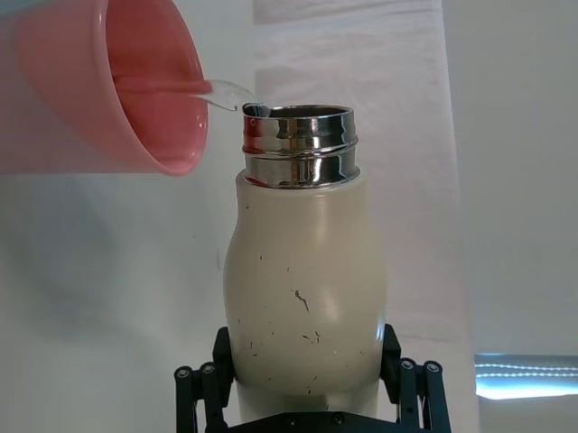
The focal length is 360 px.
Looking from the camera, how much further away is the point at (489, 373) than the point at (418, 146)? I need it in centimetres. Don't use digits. fifteen centimetres
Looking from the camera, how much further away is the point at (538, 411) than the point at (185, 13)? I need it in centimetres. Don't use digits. thirty-eight centimetres
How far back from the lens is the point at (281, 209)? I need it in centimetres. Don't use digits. thirteen centimetres
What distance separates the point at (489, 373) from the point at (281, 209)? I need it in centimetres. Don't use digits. seventy-eight centimetres
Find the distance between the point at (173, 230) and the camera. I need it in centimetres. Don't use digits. twenty-nine centimetres
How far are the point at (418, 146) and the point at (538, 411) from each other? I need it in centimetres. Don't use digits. sixty centimetres
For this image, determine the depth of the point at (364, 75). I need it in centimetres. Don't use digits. fifty-nine centimetres
